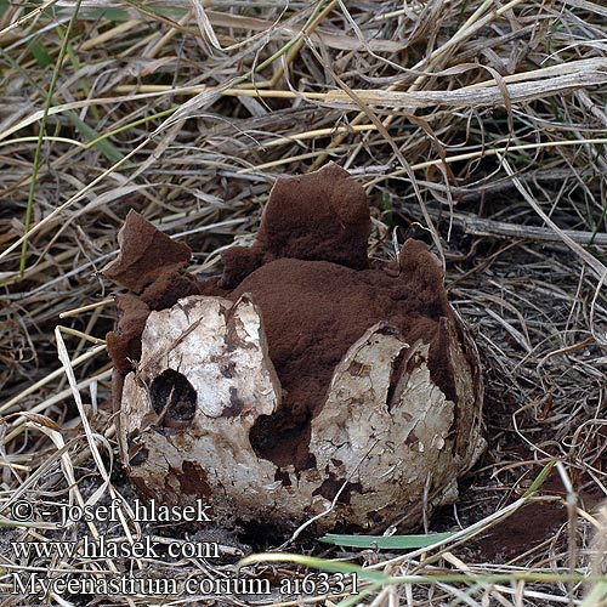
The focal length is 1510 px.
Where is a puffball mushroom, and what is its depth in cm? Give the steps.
Location: (294, 370)
Edge pixels: (119, 319), (480, 425)
Apparent span = √((480 - 119)² + (425 - 319)²) = 376 px
True span ≈ 10.9 cm
Distance = focal length × true span / apparent span = 1510 × 10.9 / 376 = 43.8 cm
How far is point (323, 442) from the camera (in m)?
0.427
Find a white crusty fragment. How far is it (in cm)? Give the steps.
Location: (347, 434)
Edge pixels: (122, 404), (478, 448)
Apparent span = √((478 - 122)² + (448 - 404)²) = 359 px
True span ≈ 10.2 cm
Distance = focal length × true span / apparent span = 1510 × 10.2 / 359 = 42.9 cm
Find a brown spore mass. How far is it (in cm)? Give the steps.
Location: (307, 296)
Edge pixels: (106, 274), (448, 304)
Apparent span = √((448 - 106)² + (304 - 274)²) = 343 px
True span ≈ 10.5 cm
Distance = focal length × true span / apparent span = 1510 × 10.5 / 343 = 46.2 cm
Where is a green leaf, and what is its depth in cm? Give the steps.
Location: (386, 540)
Edge pixels: (321, 540), (454, 534)
Apparent span = √((454 - 321)² + (540 - 534)²) = 133 px
True span ≈ 3.7 cm
Distance = focal length × true span / apparent span = 1510 × 3.7 / 133 = 42.0 cm
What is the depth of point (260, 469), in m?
0.427
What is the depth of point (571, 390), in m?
0.506
